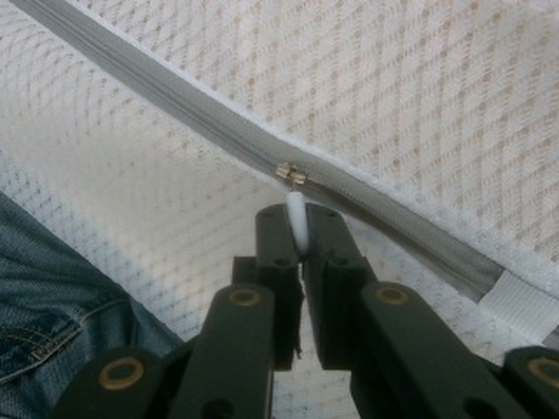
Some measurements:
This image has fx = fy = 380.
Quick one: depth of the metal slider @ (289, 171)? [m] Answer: Close to 0.139 meters.
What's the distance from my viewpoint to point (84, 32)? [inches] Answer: The camera is 6.6 inches from point (84, 32).
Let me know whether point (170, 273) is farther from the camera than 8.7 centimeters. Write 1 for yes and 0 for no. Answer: 1
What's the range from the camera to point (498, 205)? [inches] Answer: About 5.1 inches.
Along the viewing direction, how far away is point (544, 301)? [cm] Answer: Looks like 12.8 centimeters.
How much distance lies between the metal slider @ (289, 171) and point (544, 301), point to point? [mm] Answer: I'd say 94 millimeters.
